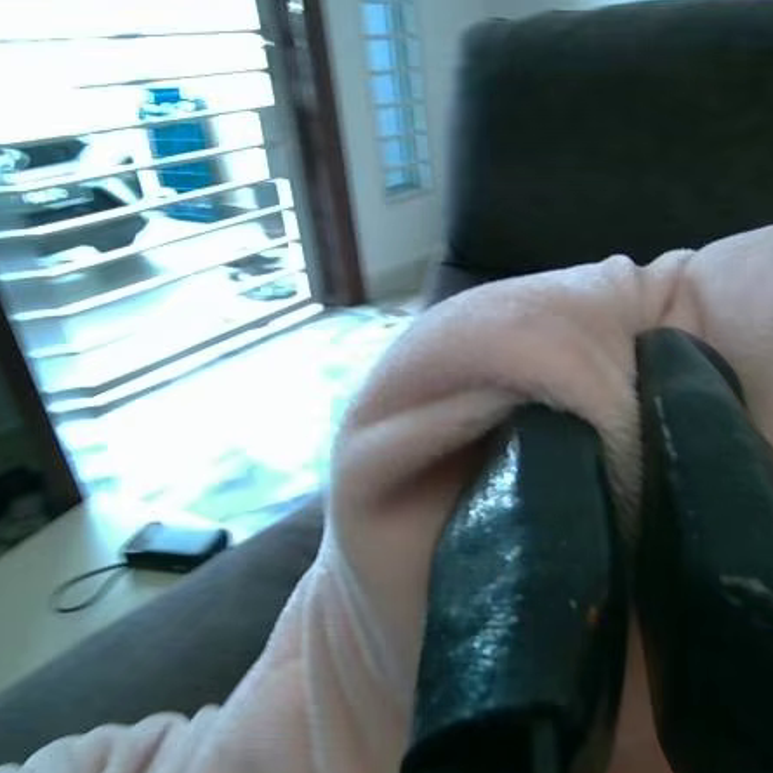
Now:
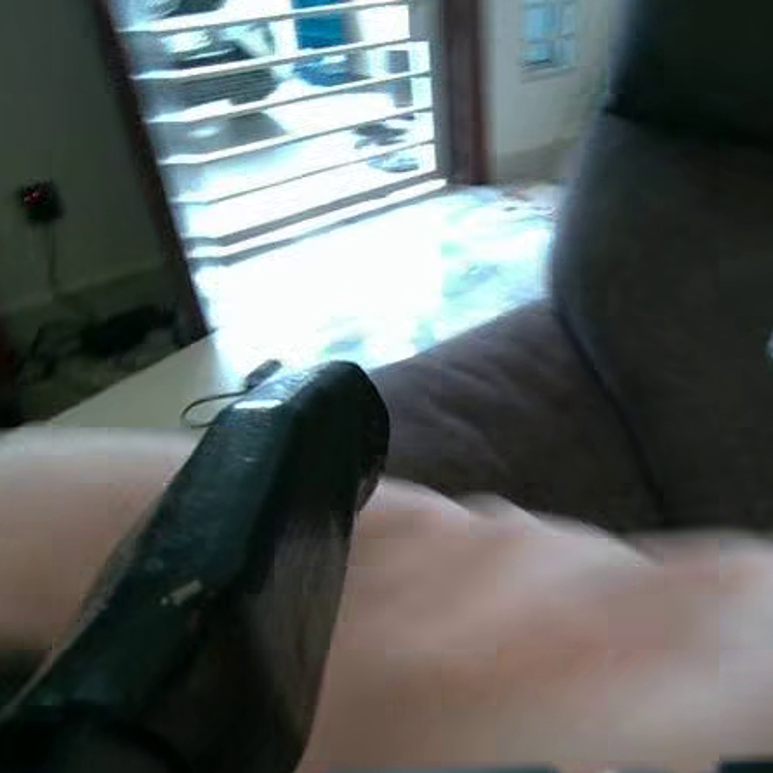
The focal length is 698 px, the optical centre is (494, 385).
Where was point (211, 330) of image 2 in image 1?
[84, 495]
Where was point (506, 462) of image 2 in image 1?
hidden
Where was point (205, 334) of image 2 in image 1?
[80, 499]
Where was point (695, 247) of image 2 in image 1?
hidden
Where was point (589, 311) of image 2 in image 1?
hidden
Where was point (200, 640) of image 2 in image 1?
on the gripper
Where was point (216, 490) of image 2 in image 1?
on the gripper
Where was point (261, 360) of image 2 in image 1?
[141, 520]
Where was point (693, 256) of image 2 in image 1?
hidden
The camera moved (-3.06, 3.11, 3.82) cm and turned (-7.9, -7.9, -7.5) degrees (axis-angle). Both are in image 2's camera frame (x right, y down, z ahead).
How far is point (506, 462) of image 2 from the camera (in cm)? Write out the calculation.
In image 1: hidden, so can't triangulate
Depth by eye ≈ 51.5 cm
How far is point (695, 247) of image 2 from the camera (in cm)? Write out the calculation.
In image 1: hidden, so can't triangulate
Depth by eye ≈ 50.9 cm
